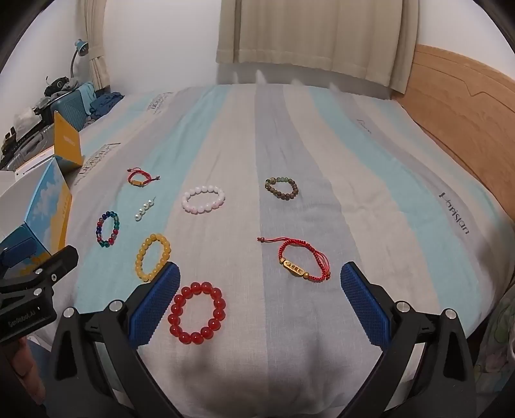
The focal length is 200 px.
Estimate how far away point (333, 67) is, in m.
0.896
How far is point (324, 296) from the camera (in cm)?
22.3
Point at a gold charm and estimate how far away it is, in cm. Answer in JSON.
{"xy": [288, 264], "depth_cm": 24.9}
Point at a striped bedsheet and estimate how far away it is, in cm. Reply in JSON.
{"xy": [383, 201], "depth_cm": 35.8}
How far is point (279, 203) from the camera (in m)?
0.336
